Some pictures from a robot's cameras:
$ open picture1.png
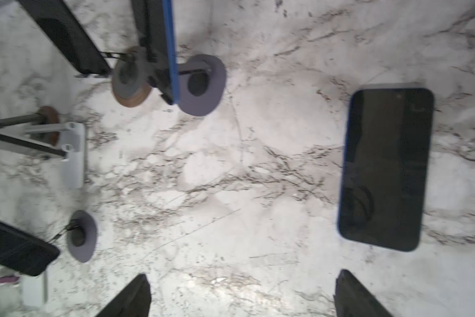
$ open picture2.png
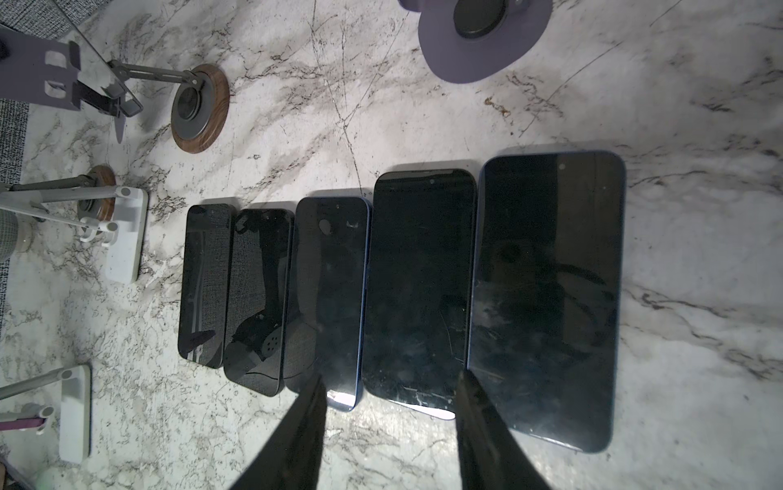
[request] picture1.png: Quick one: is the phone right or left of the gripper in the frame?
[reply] right
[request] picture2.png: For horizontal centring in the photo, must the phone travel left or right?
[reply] left
